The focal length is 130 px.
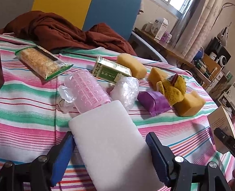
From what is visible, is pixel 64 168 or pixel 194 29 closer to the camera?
pixel 64 168

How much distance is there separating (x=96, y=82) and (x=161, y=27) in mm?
1151

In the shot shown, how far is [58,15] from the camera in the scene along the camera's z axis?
0.24m

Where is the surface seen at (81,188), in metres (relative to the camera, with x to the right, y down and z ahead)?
(-0.031, 0.083, 0.087)

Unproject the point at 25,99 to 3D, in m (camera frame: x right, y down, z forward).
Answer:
(-0.112, 0.004, 0.123)

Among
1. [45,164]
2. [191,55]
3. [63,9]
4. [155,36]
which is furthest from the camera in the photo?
[191,55]

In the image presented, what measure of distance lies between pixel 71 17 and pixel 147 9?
0.85 m

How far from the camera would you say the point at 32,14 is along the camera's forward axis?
231mm

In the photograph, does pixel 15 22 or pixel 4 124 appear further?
pixel 15 22

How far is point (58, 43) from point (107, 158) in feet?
0.76

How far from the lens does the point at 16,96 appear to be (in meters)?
0.12

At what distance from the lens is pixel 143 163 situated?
92 millimetres

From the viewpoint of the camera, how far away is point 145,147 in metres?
0.10

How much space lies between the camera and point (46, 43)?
8.41 inches

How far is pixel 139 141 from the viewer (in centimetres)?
10.4

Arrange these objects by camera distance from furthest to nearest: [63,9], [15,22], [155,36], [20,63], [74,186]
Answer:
[155,36] → [63,9] → [15,22] → [20,63] → [74,186]

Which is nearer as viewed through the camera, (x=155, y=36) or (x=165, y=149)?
(x=165, y=149)

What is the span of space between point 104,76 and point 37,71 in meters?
0.12

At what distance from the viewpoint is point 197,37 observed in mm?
1215

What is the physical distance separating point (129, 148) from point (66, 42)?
0.24 metres

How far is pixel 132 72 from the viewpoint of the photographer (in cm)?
27.5

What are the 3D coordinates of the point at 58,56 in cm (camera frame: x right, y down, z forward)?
(-12.0, -8.2, 23.2)

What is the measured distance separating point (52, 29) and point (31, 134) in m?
0.23
